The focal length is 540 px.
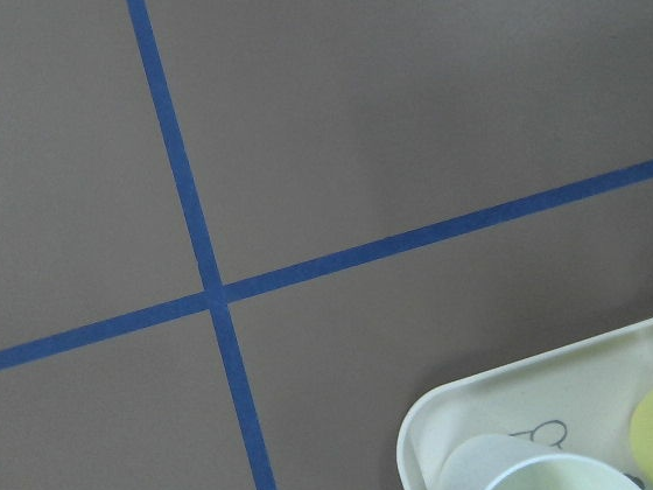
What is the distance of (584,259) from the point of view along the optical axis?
29.4 cm

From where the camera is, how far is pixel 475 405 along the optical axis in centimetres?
28.1

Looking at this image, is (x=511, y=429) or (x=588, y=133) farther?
(x=588, y=133)

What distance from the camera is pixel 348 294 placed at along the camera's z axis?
28.9 cm

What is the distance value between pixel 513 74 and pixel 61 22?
0.258 m

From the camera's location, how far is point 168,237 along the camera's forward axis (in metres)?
0.290

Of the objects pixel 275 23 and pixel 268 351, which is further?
pixel 275 23

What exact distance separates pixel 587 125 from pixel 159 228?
243 millimetres

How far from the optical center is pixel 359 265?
291 mm

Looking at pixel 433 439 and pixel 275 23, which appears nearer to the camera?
pixel 433 439

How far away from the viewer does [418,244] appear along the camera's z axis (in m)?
0.293

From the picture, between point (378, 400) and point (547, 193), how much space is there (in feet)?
0.476

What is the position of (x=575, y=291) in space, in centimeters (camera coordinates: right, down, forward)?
(13.3, 2.5, 29.2)

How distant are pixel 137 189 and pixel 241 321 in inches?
3.61

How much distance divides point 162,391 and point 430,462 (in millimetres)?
142

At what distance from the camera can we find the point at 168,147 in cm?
29.6

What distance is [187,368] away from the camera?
28.2cm

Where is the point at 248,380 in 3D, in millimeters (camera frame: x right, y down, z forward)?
(-40, 70, 282)

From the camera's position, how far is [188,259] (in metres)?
0.289

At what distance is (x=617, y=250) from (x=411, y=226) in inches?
4.43

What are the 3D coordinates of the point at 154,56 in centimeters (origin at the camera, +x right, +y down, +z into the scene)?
(-9.7, -10.6, 30.2)
